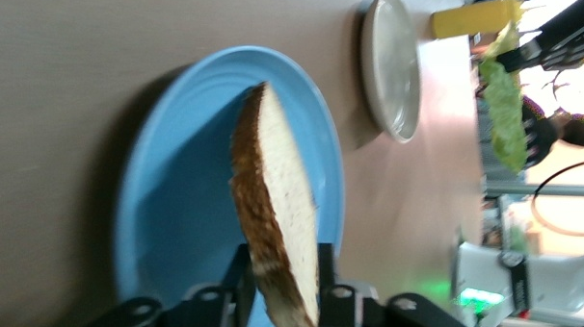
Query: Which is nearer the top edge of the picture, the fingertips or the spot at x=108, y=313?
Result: the fingertips
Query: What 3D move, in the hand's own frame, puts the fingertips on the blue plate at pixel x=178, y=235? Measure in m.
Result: left by 0.060, then up by 0.000, then forward by 0.034
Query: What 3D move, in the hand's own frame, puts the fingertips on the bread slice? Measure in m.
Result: left by 0.006, then up by 0.037, then back by 0.007
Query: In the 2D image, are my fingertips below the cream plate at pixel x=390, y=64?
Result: yes
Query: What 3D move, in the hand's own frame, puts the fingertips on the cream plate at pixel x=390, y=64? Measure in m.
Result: right by 0.121, then up by 0.114, then forward by 0.374
